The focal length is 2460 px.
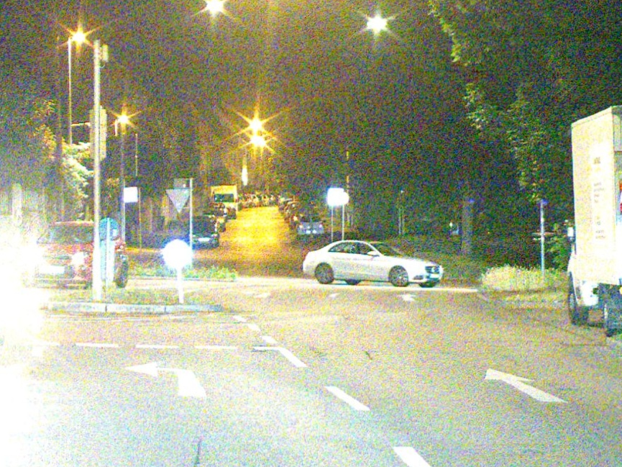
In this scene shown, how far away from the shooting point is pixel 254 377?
23.9 m

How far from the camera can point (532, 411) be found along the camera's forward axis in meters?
20.4

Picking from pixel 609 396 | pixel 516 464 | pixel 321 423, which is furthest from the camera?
pixel 609 396

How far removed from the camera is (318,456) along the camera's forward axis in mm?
16246

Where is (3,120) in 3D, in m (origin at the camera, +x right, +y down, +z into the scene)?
(-9.47, -3.45, 75.90)

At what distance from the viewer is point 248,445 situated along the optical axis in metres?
16.9

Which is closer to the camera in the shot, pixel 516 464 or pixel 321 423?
pixel 516 464

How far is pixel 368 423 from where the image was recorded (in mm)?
18700

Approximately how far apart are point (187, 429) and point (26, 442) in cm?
159

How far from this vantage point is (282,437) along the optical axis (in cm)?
1749

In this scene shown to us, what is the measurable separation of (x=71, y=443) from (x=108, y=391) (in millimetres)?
4869

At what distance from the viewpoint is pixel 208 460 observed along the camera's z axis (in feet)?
51.7

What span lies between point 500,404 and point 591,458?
458 centimetres

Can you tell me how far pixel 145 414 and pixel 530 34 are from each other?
88.6 feet

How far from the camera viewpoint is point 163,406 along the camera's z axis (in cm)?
2002

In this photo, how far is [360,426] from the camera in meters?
18.5

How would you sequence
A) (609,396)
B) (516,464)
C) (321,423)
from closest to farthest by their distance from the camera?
(516,464) < (321,423) < (609,396)

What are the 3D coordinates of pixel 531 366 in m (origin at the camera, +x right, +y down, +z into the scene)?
(2.41, 1.45, 27.04)

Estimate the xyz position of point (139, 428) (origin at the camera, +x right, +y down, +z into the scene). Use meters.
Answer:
(-1.25, 1.41, 17.93)

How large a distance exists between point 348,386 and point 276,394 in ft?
5.19

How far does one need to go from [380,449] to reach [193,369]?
8.30m

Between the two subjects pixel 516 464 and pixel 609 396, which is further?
pixel 609 396
